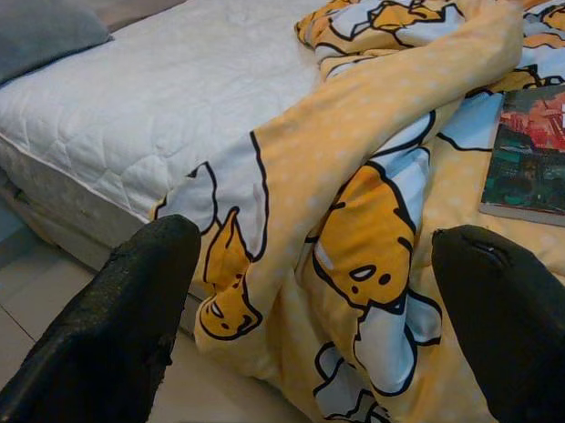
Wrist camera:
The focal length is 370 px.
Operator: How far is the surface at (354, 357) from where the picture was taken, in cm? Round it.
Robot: 37 cm
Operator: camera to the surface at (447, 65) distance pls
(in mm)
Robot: 384 mm
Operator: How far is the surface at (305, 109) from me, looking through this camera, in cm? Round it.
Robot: 43 cm
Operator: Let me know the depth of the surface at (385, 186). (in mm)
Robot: 340 mm
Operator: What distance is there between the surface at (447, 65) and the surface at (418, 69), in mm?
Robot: 30 mm
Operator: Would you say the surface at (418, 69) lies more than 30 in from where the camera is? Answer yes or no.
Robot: no
